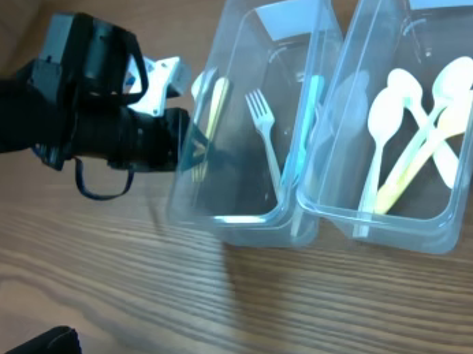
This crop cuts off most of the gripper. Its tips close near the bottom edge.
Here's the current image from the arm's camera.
left/right distance from the fingertips to the white spoon at (387, 108)
Roughly is fine. -> Right by 95 millimeters
Along the approach vector, what's the offset from the TCP to the white spoon at (387, 108)? Roughly is fine. -> Roughly 398 millimeters
